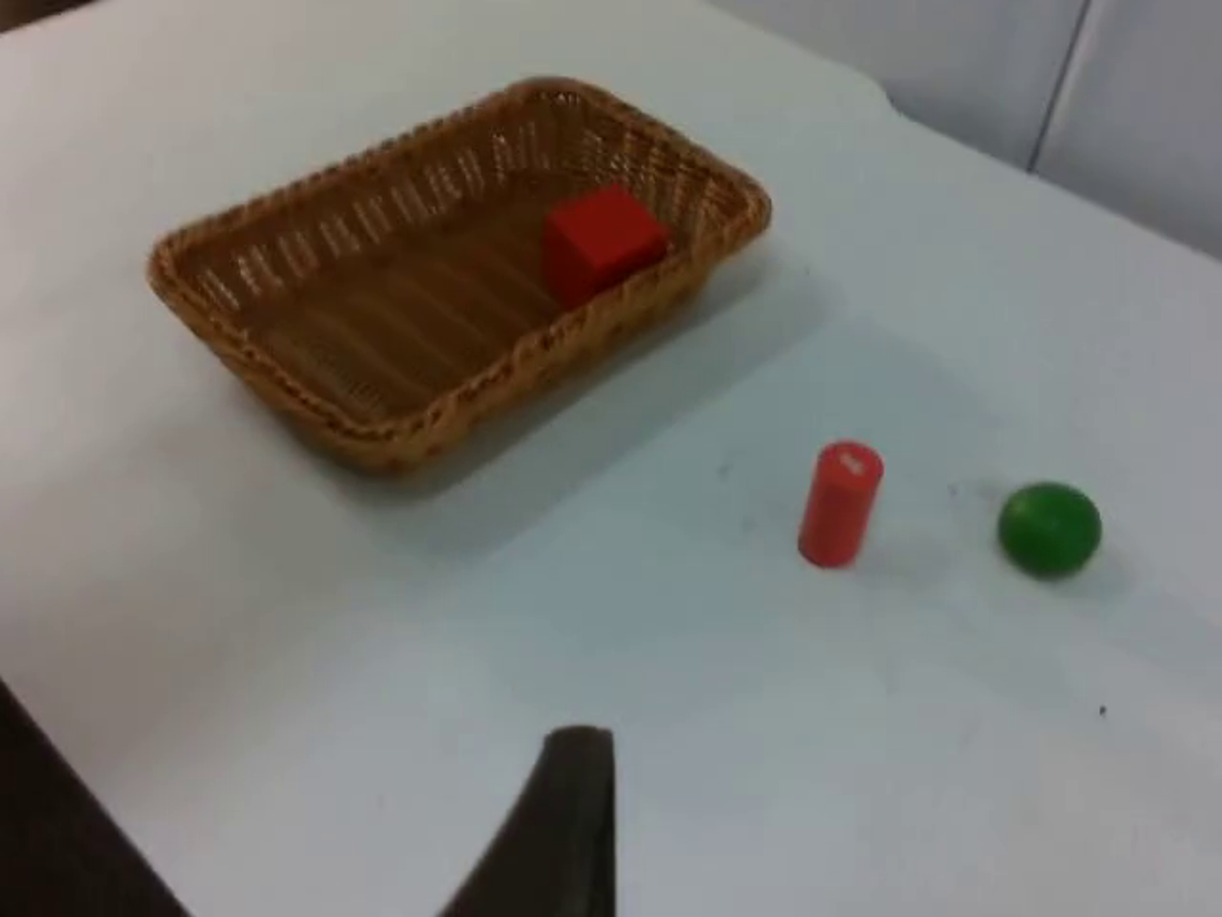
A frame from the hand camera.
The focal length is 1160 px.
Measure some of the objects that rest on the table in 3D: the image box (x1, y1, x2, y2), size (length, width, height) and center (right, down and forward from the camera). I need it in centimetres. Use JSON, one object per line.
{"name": "red cylinder", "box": [798, 441, 884, 567], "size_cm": [2.7, 2.3, 6.0], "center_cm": [10.2, 2.5, 52.3]}
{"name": "green ball", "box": [999, 481, 1102, 579], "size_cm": [4.1, 3.2, 3.7], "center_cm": [19.6, 3.8, 53.1]}

